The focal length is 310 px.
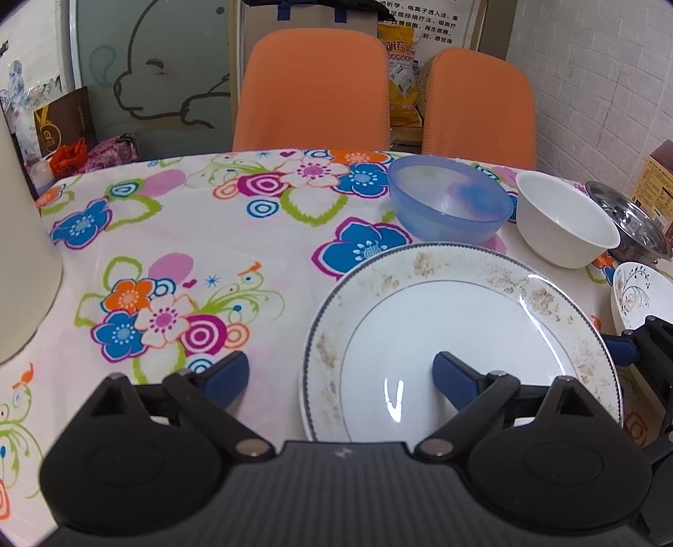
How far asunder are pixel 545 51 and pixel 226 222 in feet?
3.926

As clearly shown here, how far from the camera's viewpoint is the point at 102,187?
10.39 inches

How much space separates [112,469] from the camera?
4.0 centimetres

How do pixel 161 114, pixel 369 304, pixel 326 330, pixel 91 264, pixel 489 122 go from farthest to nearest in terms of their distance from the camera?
pixel 161 114 > pixel 489 122 > pixel 91 264 > pixel 369 304 > pixel 326 330

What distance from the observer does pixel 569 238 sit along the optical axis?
0.194m

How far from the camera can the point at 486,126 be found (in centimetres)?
71.6

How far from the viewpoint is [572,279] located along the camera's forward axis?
0.225 m

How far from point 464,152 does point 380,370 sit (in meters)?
0.763

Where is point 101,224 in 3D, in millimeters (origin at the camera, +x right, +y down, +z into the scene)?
(-229, -51, 221)

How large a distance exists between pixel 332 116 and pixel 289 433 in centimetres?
69.2

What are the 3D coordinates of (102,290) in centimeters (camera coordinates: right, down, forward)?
(-17.5, 0.8, 17.2)

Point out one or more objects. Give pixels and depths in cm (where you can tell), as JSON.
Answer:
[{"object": "small flower-painted dish", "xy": [639, 294]}, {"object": "brown box", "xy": [656, 177]}, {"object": "white bowl", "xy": [564, 219]}, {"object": "translucent blue bowl", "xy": [450, 202], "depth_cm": 26.8}, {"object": "shiny metal bowl", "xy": [631, 222]}, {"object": "large white plate", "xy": [458, 332], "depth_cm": 17.1}]

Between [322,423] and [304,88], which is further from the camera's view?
[304,88]

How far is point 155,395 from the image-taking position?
83 millimetres

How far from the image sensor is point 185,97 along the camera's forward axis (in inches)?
39.89

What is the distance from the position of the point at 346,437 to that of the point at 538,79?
1.251 metres

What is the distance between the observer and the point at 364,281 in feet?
0.543

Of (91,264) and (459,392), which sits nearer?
(459,392)
